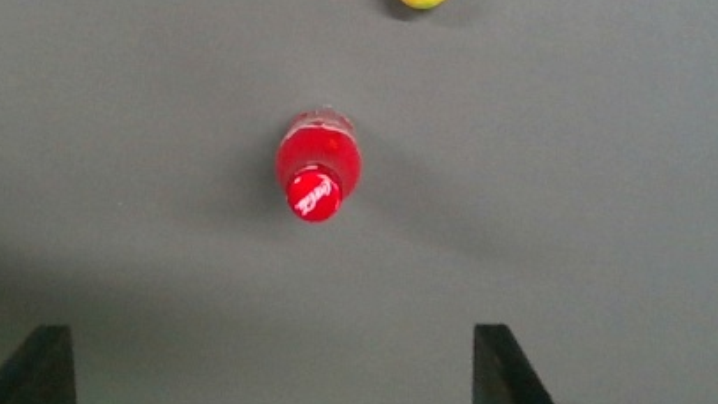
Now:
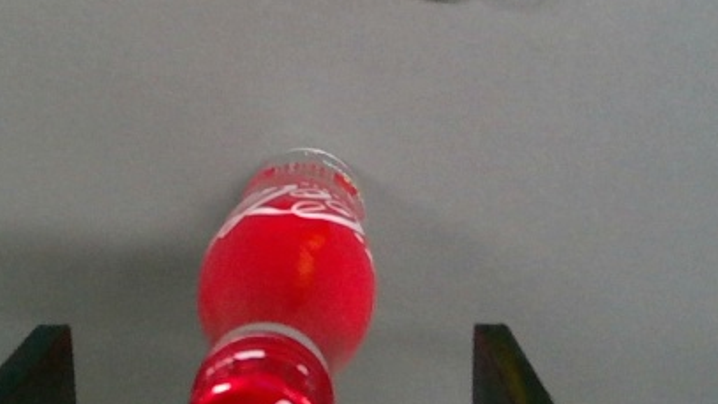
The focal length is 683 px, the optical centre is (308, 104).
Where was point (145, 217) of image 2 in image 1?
[226, 143]
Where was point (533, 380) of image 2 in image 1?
on the gripper
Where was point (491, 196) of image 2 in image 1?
[430, 136]
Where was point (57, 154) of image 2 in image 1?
[175, 105]
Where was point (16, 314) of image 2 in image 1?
[147, 200]
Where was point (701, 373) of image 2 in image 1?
[553, 244]
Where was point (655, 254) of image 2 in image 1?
[526, 173]
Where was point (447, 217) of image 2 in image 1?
[404, 148]
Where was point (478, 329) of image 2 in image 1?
on the gripper
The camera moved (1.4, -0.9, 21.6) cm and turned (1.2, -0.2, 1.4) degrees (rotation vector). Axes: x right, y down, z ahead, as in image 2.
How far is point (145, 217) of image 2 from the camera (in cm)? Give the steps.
Same point in image 1: (226, 143)
Lens distortion: small
Without the rotation = (226, 143) rotated by (-1.2, 0.2, -1.4) degrees = (229, 159)
Shift in x = 229 - 145 = 84 px
Pixels from centre = 229 - 308 = -79 px
Depth = (focal length * move right - pixels from centre * move ahead) / shift = (683 * 1.4 - (-79) * 21.6) / 84 = (956.2 - (-1706.4)) / 84 = 2662.6 / 84 = 31.7 cm
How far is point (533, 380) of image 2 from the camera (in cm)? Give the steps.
Same point in image 1: it moves with the camera, so can't triangulate
Depth by eye ~ 11.0 cm
